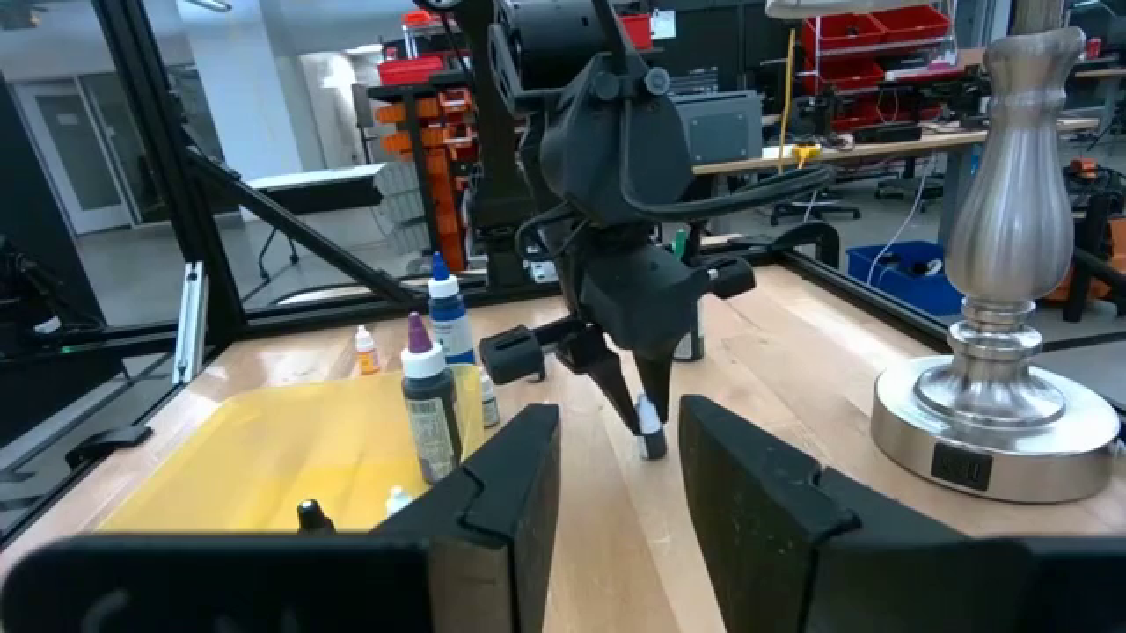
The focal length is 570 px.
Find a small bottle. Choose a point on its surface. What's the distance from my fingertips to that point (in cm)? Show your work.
Where the fingertips would meet: at (621, 416), depth ≈ 10.9 cm
Small bottle: at (428, 377), depth ≈ 35.3 cm
Forward = object depth - fingertip depth = 35.3 - 10.9 = 24.4 cm
Right of the fingertips ≈ -9.7 cm
Down from the fingertips ≈ 1.7 cm
Total distance = √(forward² + right² + down²) = √(24.4² + (-9.7)² + 1.7²) = 26.3 cm
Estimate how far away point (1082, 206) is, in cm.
222.1
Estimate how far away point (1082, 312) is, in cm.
237.4
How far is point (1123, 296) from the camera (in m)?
2.304
